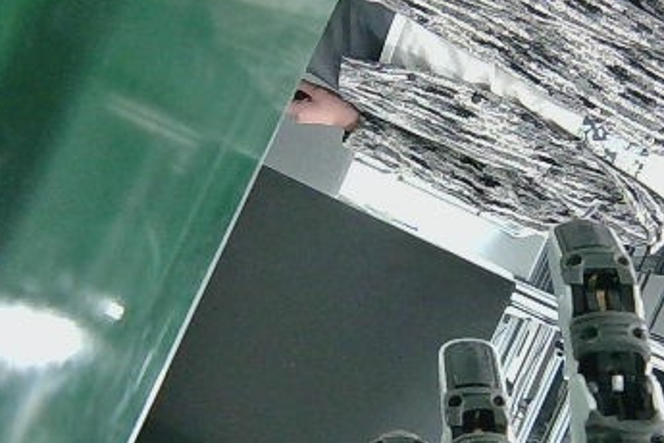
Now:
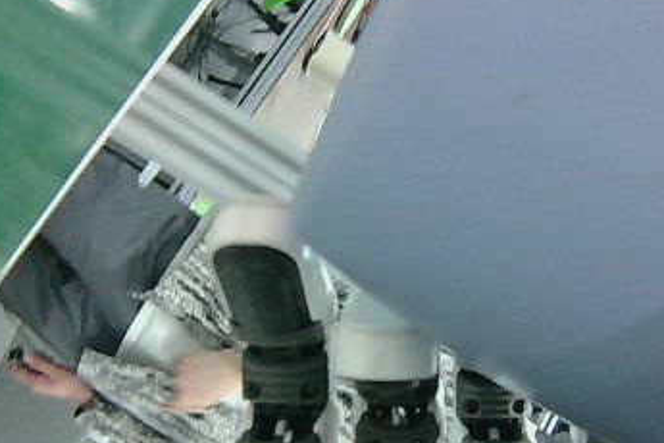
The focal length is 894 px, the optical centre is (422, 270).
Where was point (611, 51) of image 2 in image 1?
out of view
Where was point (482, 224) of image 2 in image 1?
out of view
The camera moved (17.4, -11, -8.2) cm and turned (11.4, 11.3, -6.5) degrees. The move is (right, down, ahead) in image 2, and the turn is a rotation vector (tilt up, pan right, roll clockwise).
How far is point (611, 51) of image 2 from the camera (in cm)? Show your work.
Match in image 1: out of view, so can't triangulate
Depth by eye ≈ 9.8 cm
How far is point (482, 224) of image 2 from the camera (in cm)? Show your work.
Match in image 1: out of view, so can't triangulate
Depth by eye ≈ 10.3 cm
